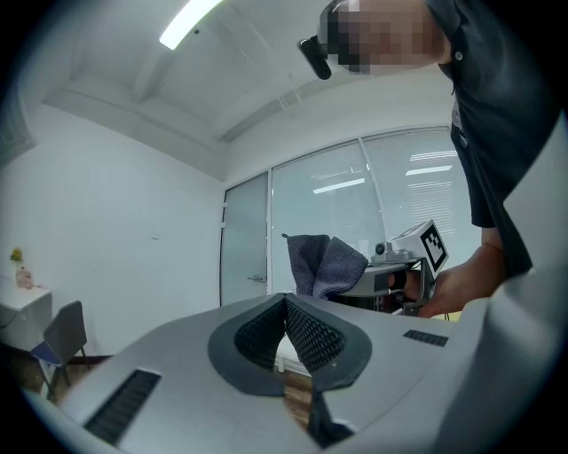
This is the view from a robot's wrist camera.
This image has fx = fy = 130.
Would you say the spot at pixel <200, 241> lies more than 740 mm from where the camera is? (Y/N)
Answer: Y.
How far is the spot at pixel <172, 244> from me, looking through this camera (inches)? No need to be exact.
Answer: About 54 in from the camera.
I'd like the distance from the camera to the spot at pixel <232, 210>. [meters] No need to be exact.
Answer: 1.95 m.
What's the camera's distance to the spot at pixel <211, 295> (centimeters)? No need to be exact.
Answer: Depth: 170 cm.
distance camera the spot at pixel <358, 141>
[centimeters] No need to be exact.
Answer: It's roughly 115 cm from the lens.
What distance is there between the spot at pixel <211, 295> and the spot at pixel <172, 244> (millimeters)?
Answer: It's about 913 mm.
